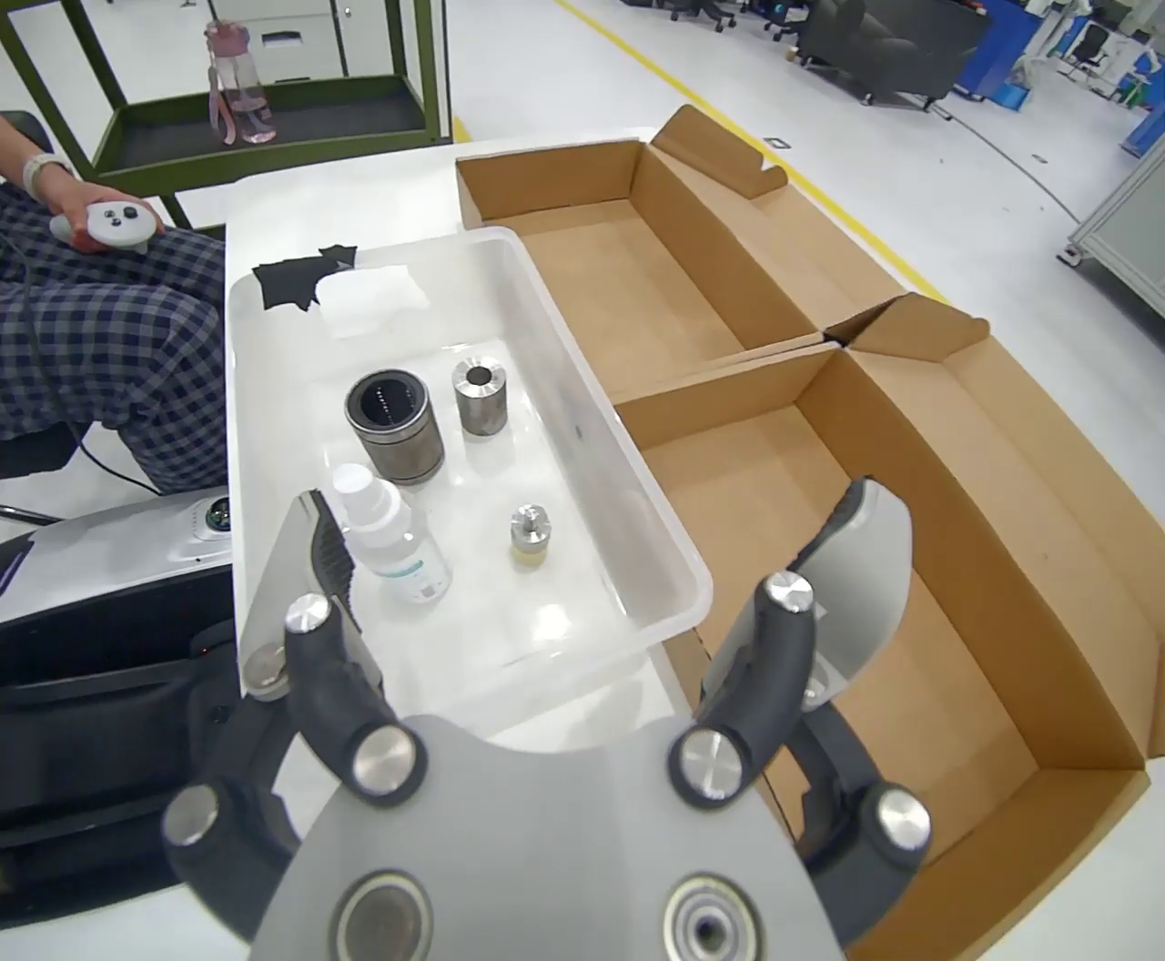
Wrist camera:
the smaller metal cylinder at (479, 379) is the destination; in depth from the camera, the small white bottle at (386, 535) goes farther
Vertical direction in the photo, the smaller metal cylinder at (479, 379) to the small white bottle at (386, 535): down.
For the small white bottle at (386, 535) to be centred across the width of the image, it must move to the right.
